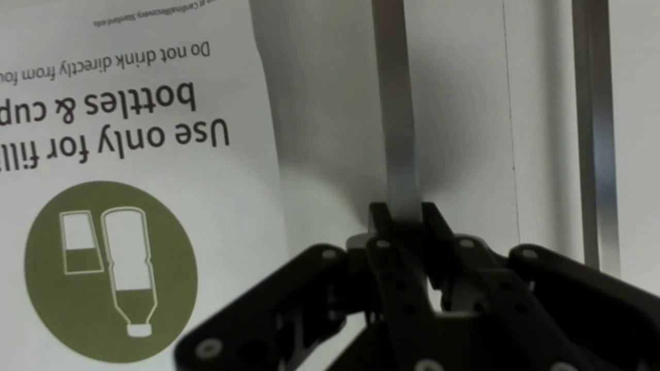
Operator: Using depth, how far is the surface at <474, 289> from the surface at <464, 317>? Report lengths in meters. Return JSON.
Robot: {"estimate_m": 0.008}
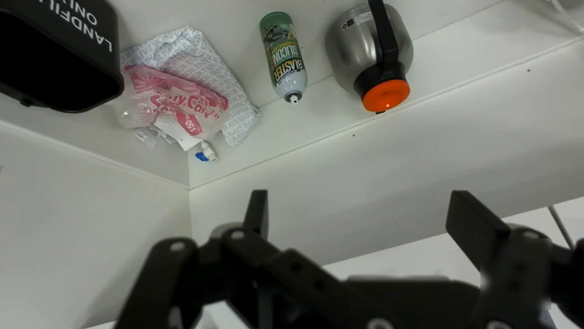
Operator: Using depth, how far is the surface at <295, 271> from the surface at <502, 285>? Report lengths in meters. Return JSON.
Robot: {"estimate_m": 0.052}
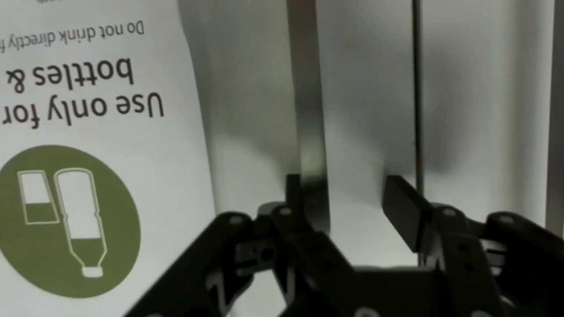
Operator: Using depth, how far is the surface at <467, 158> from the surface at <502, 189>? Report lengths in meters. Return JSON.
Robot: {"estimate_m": 0.025}
